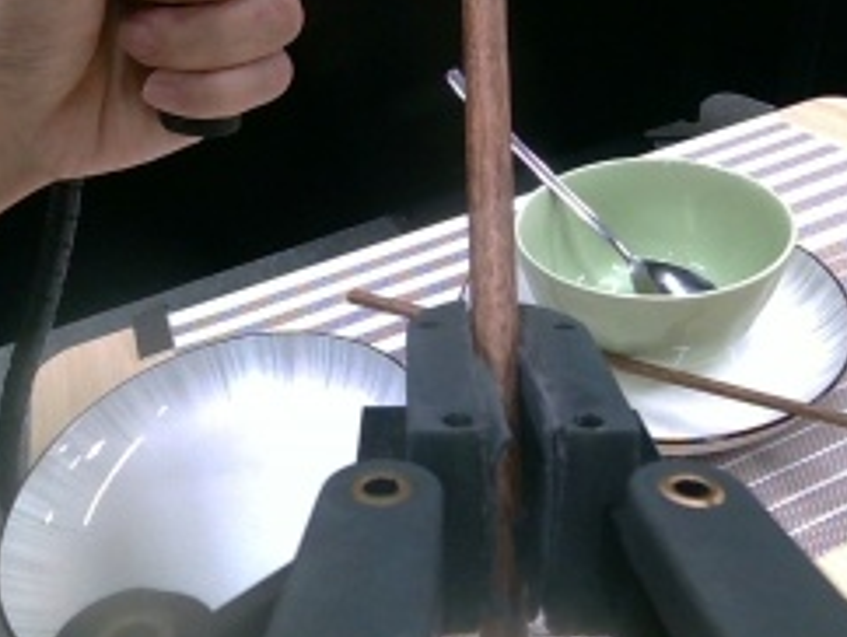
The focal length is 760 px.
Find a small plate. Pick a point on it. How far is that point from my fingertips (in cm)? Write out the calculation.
Where the fingertips would meet: pixel (481, 363), depth ≈ 11.2 cm
Small plate: pixel (169, 491), depth ≈ 33.3 cm
Forward = object depth − fingertip depth = 33.3 − 11.2 = 22.1 cm
Right of the fingertips ≈ -11.9 cm
Down from the fingertips ≈ 6.9 cm
Distance = √(forward² + right² + down²) = √(22.1² + (-11.9)² + 6.9²) = 26.0 cm
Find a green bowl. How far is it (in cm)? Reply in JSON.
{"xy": [687, 211], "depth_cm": 37.8}
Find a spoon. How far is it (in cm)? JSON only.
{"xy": [656, 278], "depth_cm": 36.7}
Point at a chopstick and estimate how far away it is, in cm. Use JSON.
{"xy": [365, 299], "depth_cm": 38.8}
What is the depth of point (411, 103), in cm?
140.8
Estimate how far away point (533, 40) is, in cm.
144.7
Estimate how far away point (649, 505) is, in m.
0.069
